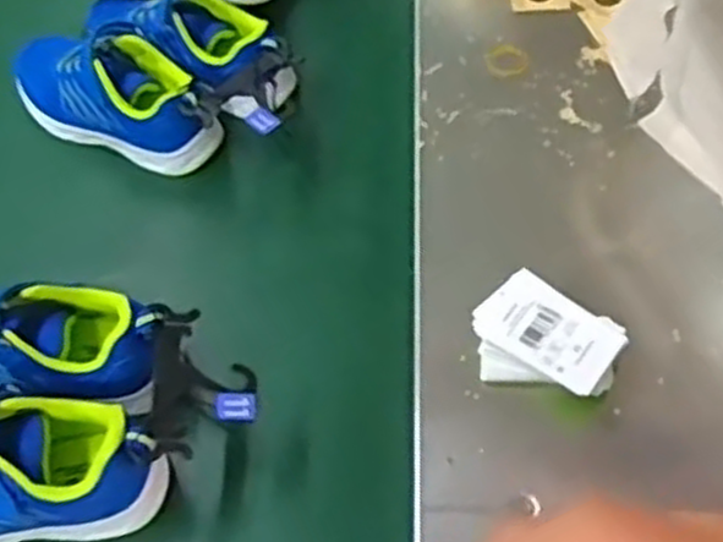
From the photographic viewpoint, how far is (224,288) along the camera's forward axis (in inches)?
26.85

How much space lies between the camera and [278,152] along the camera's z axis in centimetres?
76.1

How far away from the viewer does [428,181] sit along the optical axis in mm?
703

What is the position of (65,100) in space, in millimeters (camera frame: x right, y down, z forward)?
(-235, -135, 756)

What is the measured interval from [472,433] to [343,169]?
252 mm

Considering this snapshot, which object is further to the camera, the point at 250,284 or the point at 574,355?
the point at 250,284

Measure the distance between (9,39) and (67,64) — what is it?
2.279 feet

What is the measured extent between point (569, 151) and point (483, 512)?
29.3 centimetres

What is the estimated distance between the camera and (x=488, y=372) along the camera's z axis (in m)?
0.595

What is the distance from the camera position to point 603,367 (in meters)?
0.577

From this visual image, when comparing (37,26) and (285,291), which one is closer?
(285,291)

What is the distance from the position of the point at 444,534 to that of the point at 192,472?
16.7 centimetres

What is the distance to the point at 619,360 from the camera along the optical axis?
59.6cm

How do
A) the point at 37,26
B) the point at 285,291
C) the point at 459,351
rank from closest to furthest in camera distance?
the point at 459,351, the point at 285,291, the point at 37,26

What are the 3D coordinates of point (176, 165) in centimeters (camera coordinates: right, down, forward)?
(-14.6, -8.3, 75.1)

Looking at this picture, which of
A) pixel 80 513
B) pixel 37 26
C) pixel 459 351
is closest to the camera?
pixel 80 513

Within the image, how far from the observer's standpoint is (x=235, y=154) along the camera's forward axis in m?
0.769

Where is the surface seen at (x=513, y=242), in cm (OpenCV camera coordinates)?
(10.6, -2.0, 66.5)

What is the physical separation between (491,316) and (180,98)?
28.9 cm

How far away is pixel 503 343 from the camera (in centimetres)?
58.7

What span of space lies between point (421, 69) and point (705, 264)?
10.83 inches

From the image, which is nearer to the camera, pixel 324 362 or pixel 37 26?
pixel 324 362

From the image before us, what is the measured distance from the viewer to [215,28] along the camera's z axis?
2.611 feet
